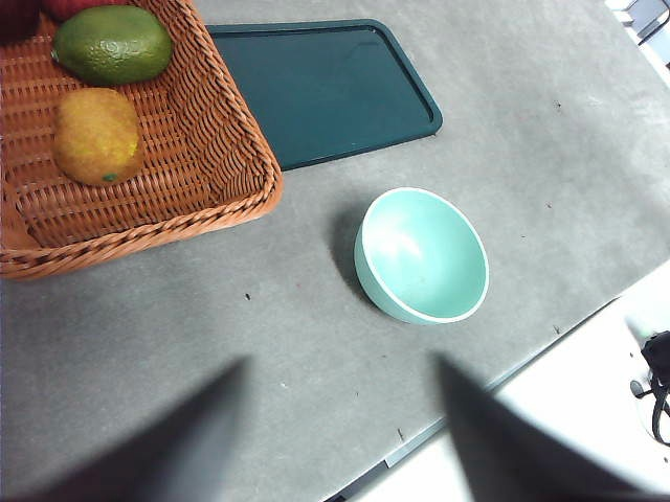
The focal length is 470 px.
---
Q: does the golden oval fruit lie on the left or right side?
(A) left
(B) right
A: (A)
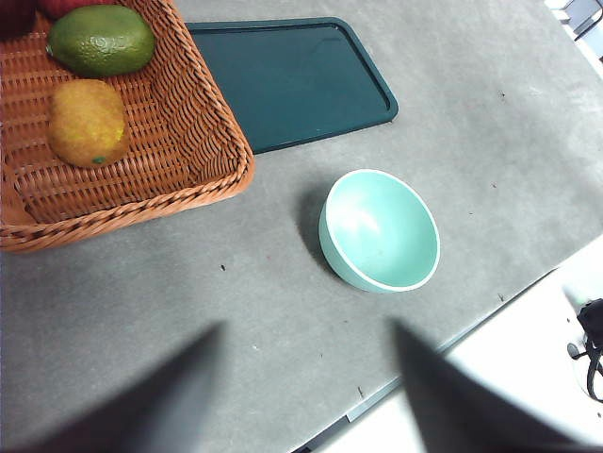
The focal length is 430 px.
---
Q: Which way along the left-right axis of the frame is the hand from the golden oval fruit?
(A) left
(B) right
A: (B)
